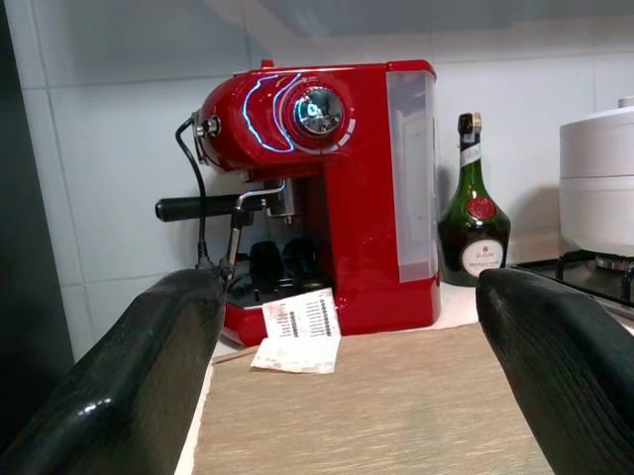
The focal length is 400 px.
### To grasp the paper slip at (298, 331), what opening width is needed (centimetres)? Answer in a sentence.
My estimate is 7.5 centimeters.

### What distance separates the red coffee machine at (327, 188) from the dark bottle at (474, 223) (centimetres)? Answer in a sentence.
My estimate is 24.4 centimeters.

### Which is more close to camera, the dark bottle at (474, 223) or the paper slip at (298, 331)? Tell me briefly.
The paper slip, it seems.

